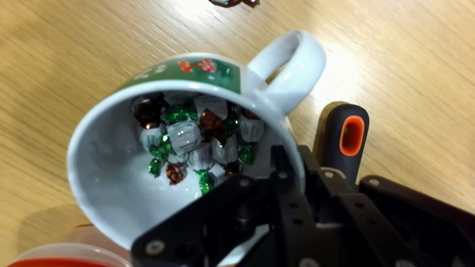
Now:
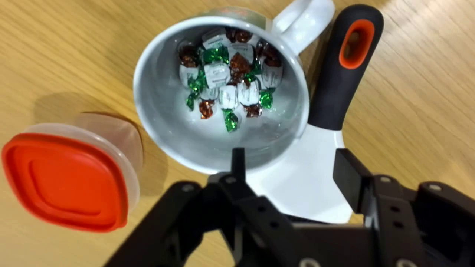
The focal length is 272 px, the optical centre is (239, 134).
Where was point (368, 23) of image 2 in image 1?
[358, 119]
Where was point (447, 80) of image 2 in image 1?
[425, 157]
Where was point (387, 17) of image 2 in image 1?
[368, 111]
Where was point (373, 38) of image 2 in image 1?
[364, 131]
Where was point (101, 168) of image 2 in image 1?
out of view
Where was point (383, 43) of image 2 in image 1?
[369, 131]
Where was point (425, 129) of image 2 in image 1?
hidden
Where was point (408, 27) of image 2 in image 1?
[385, 118]
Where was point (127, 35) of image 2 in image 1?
hidden
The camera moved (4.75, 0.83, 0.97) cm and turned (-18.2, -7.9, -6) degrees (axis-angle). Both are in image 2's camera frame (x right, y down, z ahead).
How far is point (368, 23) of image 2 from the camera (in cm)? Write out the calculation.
Match in image 1: (358, 119)
Lens distortion: small
With the camera's turn undone = (358, 119) rotated by (18.2, 7.9, 6) degrees = (422, 40)
Parallax in x = 422 - 368 = 54 px
Pixels from centre = 422 - 239 = 183 px
Depth = (focal length * move right - pixels from centre * move ahead) / parallax = (272 * 4.75 - 183 * 0.97) / 54 = (1292 - 177.51) / 54 = 1114.49 / 54 = 20.6 cm
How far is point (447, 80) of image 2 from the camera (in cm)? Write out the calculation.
Match in image 1: (425, 157)
Lens distortion: small
With the camera's turn undone = (425, 157) rotated by (18.2, 7.9, 6) degrees = (490, 91)
Parallax in x = 490 - 447 = 43 px
Pixels from centre = 490 - 239 = 251 px
Depth = (focal length * move right - pixels from centre * move ahead) / parallax = (272 * 4.75 - 251 * 0.97) / 43 = (1292 - 243.47) / 43 = 1048.53 / 43 = 24.4 cm
